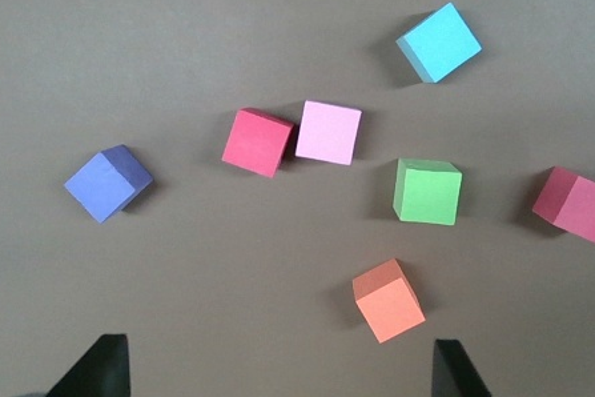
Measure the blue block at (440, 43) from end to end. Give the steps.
Real span ~ 6.7 cm
Edges: (412, 64), (466, 25)
Apparent span = sqrt((466 - 412)**2 + (64 - 25)**2) = 67 px
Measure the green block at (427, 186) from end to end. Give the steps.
Real span ~ 7.3 cm
Edges: (424, 222), (431, 159)
Apparent span = sqrt((431 - 424)**2 + (222 - 159)**2) = 63 px
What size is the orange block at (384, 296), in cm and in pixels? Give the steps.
Real span ~ 7.9 cm
Edges: (371, 270), (402, 332)
Apparent span = sqrt((402 - 371)**2 + (332 - 270)**2) = 69 px
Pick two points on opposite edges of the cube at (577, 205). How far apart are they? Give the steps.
Real span ~ 5.9 cm
Edges: (566, 229), (590, 180)
Apparent span = sqrt((590 - 566)**2 + (229 - 180)**2) = 55 px
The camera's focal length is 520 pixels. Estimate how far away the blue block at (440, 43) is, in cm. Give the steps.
Distance = focal length * real span / apparent span = 520 * 6.7 / 67 = 52.0 cm
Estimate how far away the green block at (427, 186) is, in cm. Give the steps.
Distance = focal length * real span / apparent span = 520 * 7.3 / 63 = 60.3 cm
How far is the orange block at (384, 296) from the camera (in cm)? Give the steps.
Distance = focal length * real span / apparent span = 520 * 7.9 / 69 = 59.5 cm
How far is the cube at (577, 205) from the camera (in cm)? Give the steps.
Distance = focal length * real span / apparent span = 520 * 5.9 / 55 = 55.8 cm
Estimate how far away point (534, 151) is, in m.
0.612
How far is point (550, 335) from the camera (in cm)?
65.0
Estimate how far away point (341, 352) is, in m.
0.662
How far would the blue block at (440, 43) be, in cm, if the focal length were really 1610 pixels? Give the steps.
Distance = focal length * real span / apparent span = 1610 * 6.7 / 67 = 161.0 cm
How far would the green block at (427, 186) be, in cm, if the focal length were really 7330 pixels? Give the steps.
Distance = focal length * real span / apparent span = 7330 * 7.3 / 63 = 849.3 cm
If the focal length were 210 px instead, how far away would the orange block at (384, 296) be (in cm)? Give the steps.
Distance = focal length * real span / apparent span = 210 * 7.9 / 69 = 24.0 cm
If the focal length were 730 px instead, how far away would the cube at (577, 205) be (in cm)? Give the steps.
Distance = focal length * real span / apparent span = 730 * 5.9 / 55 = 78.3 cm
